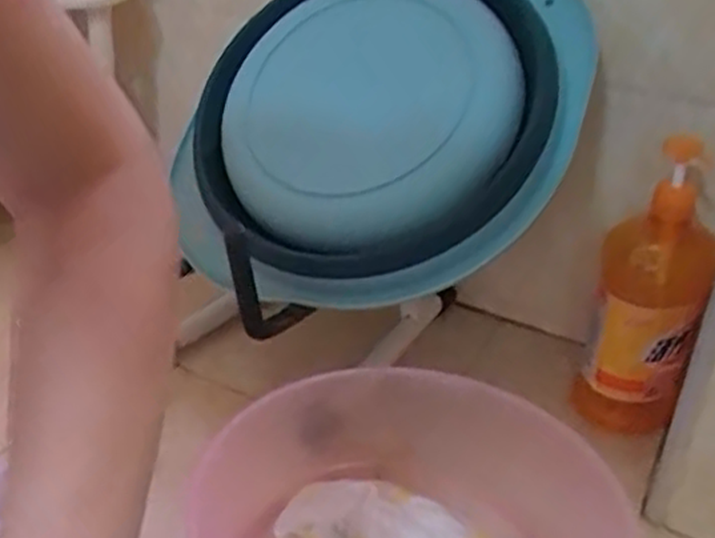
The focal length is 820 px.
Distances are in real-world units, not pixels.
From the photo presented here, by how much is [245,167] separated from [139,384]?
435 millimetres

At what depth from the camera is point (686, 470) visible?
0.708 m

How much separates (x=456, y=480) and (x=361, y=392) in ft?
0.351

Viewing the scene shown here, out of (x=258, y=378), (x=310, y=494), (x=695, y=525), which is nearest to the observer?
(x=310, y=494)

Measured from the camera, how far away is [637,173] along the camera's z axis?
0.747m

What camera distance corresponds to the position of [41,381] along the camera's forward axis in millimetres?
309

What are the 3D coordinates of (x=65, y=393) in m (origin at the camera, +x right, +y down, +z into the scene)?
(-0.109, 0.046, 0.303)

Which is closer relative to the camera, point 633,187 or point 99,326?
point 99,326

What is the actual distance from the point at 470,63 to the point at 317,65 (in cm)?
15.1

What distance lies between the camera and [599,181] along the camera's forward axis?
79.6 cm

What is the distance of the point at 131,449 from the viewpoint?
31.3cm

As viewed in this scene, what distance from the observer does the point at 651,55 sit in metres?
0.709

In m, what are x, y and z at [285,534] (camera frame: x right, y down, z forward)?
(-0.053, 0.197, 0.610)

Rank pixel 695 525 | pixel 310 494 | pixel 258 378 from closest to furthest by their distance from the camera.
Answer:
pixel 310 494
pixel 695 525
pixel 258 378

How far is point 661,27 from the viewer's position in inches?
26.05

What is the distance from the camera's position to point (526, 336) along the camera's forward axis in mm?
929

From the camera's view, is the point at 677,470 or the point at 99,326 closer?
the point at 99,326

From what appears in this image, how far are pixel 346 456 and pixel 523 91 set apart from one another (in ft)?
1.126

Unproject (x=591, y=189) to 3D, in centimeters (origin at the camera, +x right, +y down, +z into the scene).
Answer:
(23.0, -7.8, 80.7)

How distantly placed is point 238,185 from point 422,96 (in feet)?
0.605

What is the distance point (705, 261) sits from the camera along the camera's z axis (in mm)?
729

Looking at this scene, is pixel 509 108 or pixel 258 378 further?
pixel 258 378

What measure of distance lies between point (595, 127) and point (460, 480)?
0.352m
